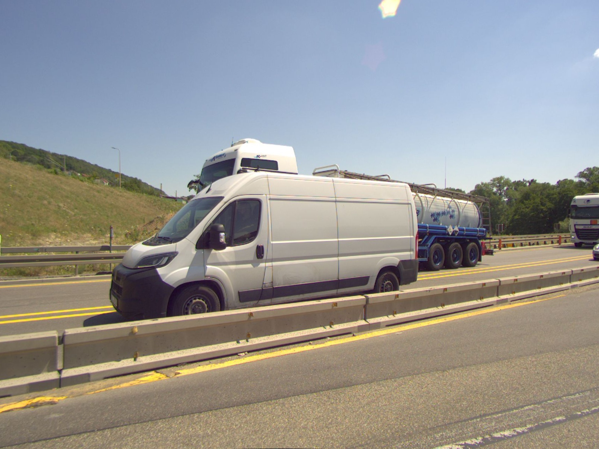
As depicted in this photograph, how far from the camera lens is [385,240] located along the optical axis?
24.7ft

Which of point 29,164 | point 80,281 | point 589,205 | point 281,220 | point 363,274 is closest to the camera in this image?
point 281,220

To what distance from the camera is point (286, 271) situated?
19.9 feet

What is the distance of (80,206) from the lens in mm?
35755

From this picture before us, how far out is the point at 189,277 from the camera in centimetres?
523

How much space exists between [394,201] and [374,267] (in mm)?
1435

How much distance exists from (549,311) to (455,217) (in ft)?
30.6

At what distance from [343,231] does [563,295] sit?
5739mm

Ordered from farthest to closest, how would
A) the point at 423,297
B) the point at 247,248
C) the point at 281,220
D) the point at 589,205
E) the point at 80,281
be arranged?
the point at 589,205 → the point at 80,281 → the point at 423,297 → the point at 281,220 → the point at 247,248

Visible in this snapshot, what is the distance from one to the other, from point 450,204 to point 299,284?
11452 mm

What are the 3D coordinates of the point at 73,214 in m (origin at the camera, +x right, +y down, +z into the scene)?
(-19.70, -0.88, 31.26)

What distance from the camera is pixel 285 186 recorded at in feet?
20.3

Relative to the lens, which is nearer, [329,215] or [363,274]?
[329,215]

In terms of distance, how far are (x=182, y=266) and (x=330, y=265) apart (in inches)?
105

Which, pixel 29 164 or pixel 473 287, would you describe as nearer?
pixel 473 287

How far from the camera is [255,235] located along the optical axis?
19.3 ft

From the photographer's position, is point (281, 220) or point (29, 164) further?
point (29, 164)

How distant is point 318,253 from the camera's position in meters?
6.50

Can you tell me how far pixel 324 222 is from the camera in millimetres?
6614

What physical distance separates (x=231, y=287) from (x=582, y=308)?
6841mm

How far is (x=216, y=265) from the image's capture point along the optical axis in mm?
5368

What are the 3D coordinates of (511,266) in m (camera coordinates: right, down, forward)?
(8.33, 1.57, 14.89)

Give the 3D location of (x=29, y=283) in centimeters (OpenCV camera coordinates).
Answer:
(-679, 143, 896)
